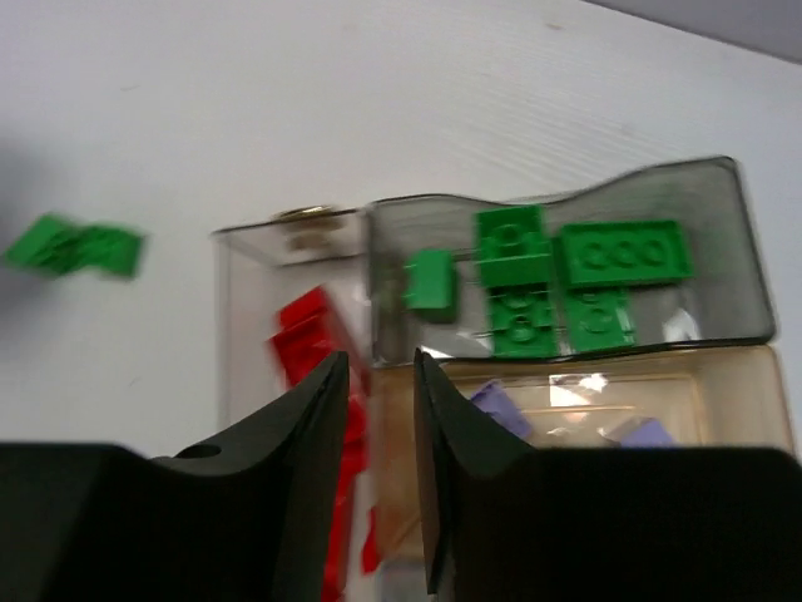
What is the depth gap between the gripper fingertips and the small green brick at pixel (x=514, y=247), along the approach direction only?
about 7.7 centimeters
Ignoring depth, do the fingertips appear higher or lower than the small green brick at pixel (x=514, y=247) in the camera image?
lower
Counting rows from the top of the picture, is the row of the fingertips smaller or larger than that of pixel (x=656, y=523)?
smaller
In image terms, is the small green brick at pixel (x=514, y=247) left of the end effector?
no
